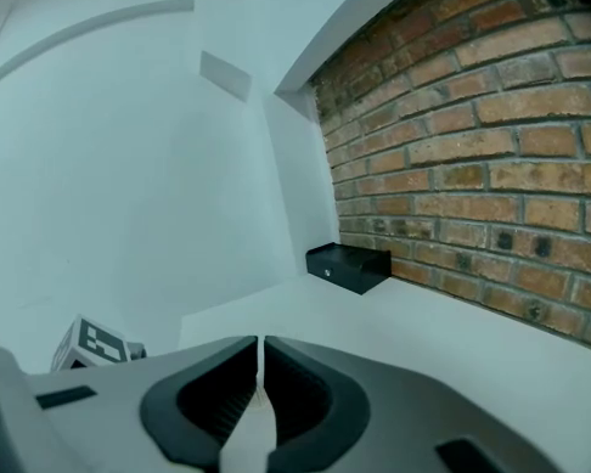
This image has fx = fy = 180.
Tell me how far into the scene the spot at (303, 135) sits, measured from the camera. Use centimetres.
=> Looks like 61.7 cm.
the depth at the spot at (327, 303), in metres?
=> Somewhere near 0.451 m.
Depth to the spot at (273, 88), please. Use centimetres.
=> Depth: 54.2 cm.
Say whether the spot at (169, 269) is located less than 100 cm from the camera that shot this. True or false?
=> true
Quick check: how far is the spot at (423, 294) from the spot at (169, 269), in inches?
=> Estimated: 31.2 in.
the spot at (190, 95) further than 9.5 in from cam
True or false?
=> true
